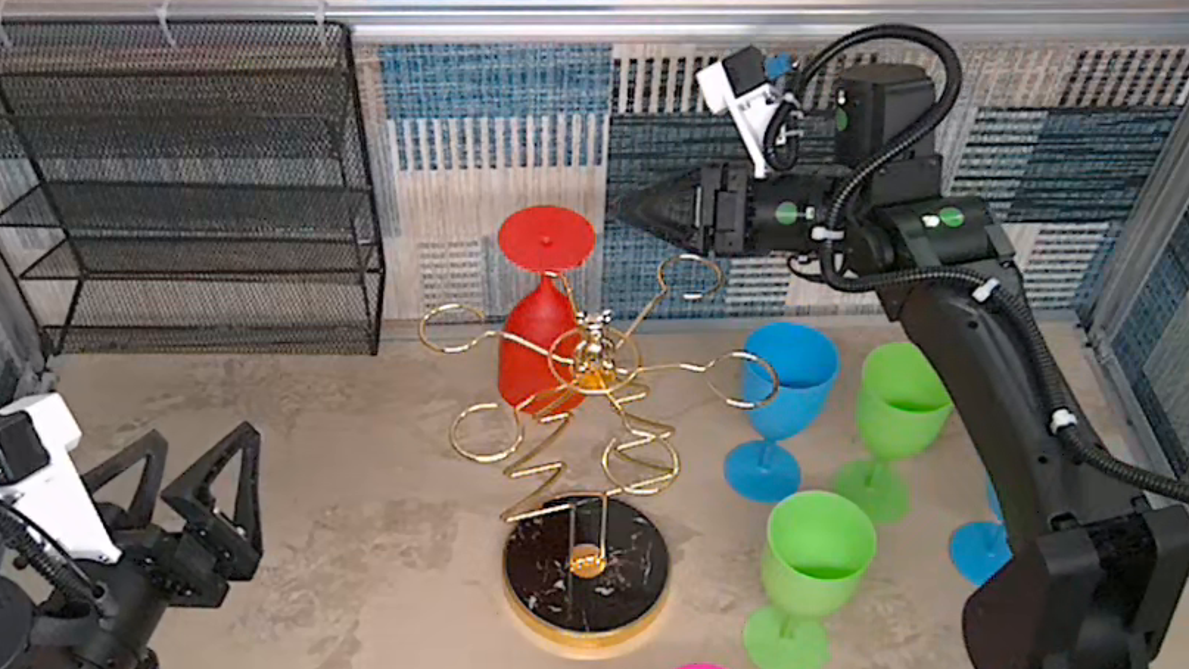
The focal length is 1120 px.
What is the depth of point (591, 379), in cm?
80.2
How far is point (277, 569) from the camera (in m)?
1.040
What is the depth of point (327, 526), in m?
1.069
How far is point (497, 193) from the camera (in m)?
1.143
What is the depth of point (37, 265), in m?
1.065
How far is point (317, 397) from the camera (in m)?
1.178
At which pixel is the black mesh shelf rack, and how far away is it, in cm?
(192, 181), 111.5 cm
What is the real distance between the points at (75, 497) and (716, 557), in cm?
62.4
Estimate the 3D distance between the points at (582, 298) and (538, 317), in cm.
34.7
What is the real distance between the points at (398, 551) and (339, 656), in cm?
11.7
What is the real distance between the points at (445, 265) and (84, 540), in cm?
68.6
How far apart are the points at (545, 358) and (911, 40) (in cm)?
32.8
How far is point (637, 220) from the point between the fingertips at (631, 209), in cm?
3.8
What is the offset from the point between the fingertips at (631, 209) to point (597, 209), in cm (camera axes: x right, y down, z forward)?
-2.4, -0.7, 3.2
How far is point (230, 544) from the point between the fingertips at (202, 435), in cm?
9.7
